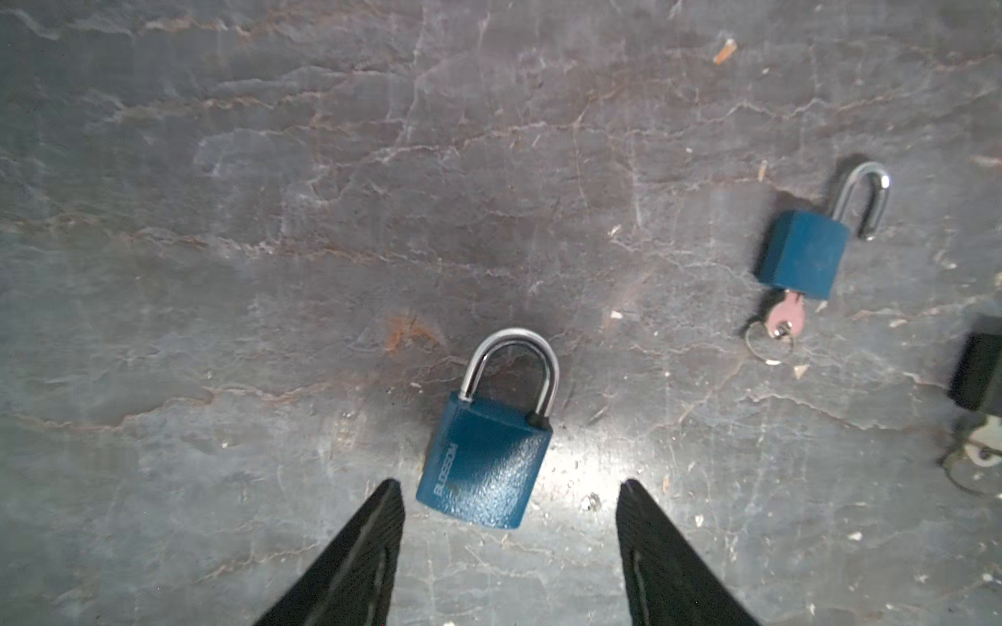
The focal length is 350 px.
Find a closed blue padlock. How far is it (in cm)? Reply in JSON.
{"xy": [482, 466], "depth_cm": 11.4}
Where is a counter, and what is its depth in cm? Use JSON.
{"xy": [590, 460], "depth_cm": 13.3}
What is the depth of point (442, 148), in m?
0.12
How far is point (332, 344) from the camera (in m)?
0.12
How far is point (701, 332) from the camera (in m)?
0.13
